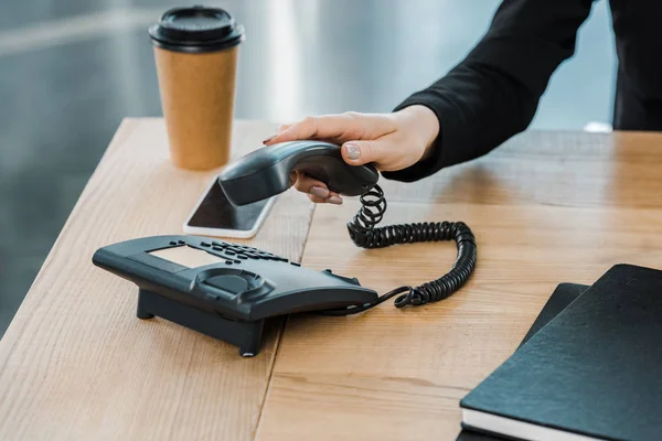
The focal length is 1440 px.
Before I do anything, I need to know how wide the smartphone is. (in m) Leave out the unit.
0.07

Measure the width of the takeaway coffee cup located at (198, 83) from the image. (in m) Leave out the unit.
0.07

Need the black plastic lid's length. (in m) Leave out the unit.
0.09

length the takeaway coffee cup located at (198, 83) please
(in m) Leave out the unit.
0.16

